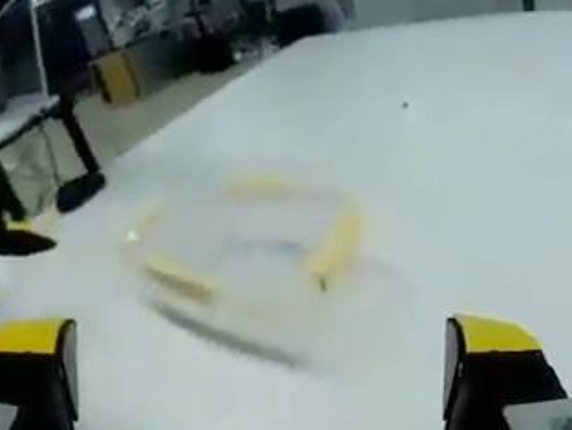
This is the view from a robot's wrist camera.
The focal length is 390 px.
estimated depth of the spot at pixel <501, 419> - 65 mm.
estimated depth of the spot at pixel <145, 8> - 4443 mm.
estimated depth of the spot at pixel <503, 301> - 233 mm.
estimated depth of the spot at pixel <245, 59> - 4691 mm.
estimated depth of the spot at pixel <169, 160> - 609 mm.
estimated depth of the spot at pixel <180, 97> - 4036 mm.
